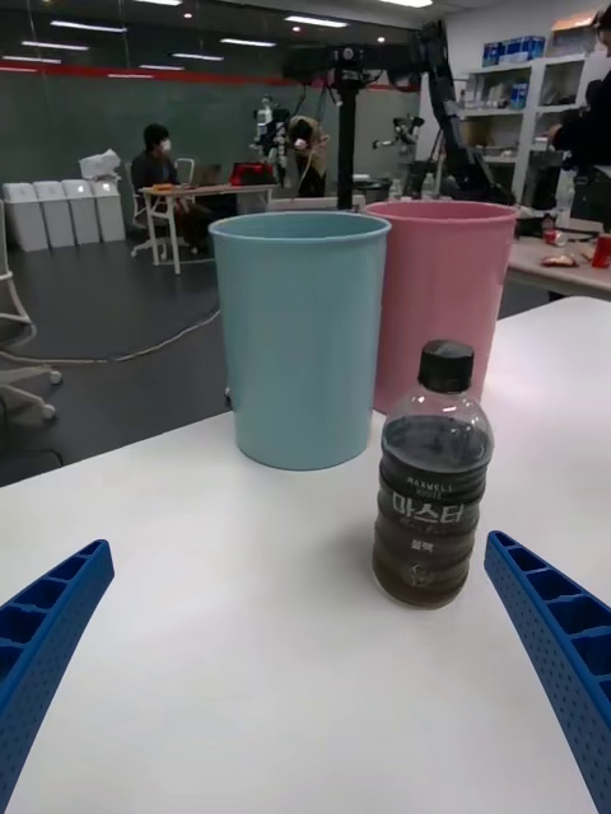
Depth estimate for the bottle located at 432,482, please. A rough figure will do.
Roughly 12 inches.
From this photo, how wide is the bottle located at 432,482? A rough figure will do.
roughly 3 inches
